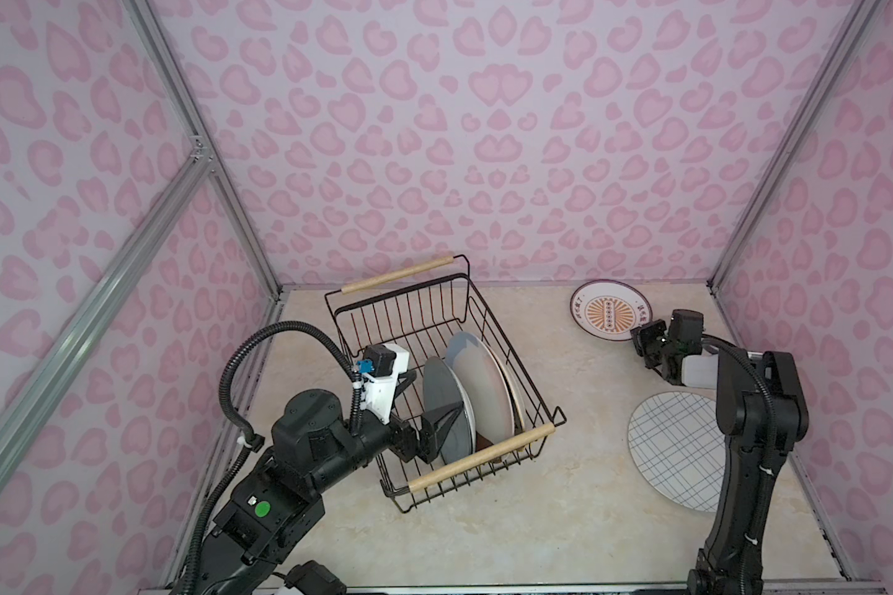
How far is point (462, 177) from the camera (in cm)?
103.1
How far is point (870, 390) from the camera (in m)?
0.80
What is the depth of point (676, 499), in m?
0.86
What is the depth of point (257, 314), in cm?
121.3
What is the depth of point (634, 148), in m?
0.98
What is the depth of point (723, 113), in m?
0.93
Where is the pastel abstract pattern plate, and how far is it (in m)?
(494, 413), 0.841 m
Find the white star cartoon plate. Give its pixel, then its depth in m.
(513, 394), 0.785 m
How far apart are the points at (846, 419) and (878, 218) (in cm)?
36.0
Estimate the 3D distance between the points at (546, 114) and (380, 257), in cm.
53.2
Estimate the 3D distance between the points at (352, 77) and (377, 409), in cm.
65.8
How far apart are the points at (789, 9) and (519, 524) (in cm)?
100.8
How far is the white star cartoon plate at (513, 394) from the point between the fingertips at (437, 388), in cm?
18.2
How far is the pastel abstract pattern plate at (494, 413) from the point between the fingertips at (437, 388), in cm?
22.4
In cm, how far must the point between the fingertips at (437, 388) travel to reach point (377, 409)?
10.9
